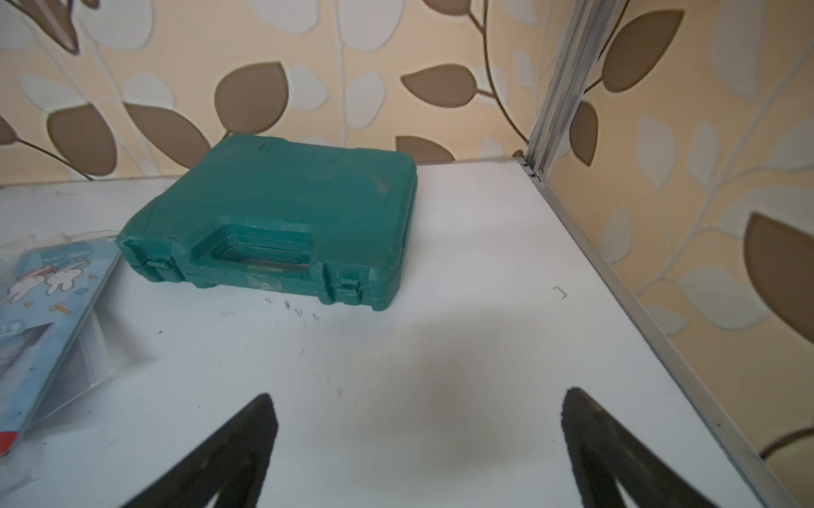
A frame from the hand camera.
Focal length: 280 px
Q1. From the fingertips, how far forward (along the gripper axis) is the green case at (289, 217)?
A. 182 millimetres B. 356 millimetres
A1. A.

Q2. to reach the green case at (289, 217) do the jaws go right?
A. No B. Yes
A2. A.

